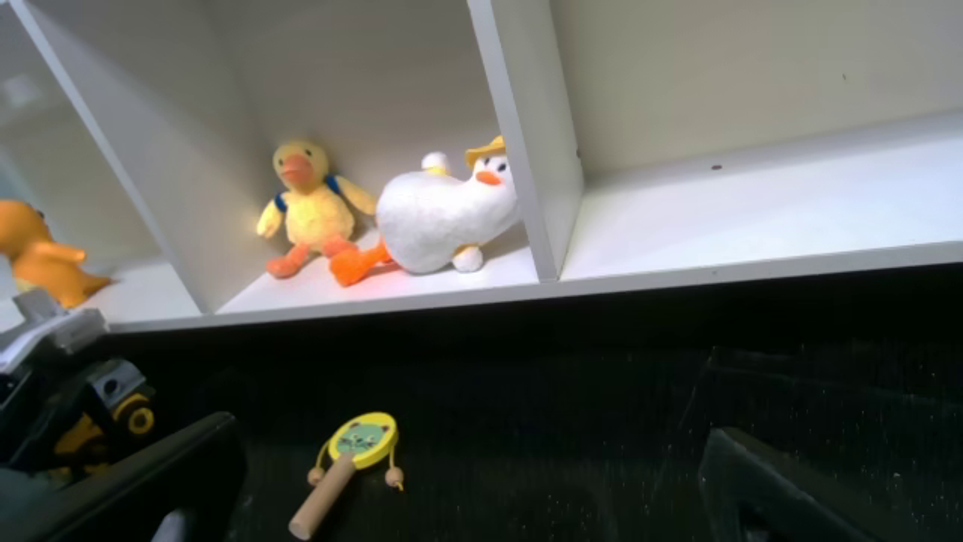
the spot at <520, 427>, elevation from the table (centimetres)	0.0
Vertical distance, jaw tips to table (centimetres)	17.0
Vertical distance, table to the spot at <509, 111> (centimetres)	19.6
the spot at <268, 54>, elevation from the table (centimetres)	27.8
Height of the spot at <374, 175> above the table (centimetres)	14.2
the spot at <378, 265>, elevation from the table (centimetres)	9.3
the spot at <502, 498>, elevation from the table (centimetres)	0.0
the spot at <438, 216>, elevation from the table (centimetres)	13.4
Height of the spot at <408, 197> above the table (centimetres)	15.0
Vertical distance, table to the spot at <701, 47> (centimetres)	17.9
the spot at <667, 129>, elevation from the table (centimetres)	11.7
